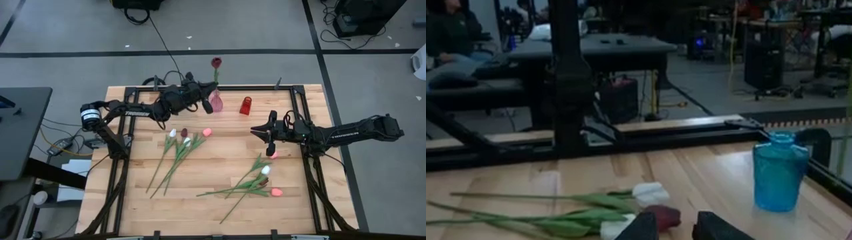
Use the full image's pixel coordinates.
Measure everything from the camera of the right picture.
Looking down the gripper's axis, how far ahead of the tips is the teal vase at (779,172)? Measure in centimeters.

About 34.0 centimeters.

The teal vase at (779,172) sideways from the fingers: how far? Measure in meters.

Right by 0.157 meters.

